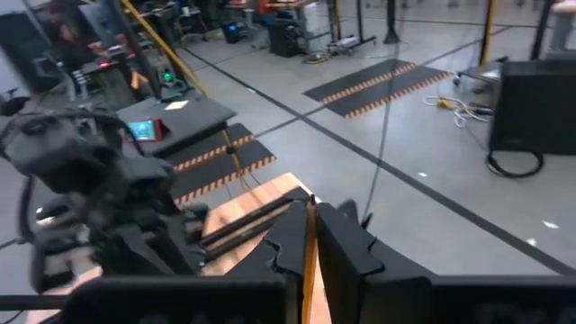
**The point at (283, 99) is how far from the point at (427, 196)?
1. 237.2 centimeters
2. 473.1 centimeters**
1

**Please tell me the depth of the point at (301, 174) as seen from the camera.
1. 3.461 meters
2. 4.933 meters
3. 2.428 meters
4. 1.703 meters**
3

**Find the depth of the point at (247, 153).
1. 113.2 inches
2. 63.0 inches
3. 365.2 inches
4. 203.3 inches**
1

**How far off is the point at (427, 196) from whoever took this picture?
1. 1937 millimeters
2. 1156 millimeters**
1

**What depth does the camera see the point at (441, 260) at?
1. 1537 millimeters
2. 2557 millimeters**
1

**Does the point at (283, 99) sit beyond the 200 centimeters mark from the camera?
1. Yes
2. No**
1

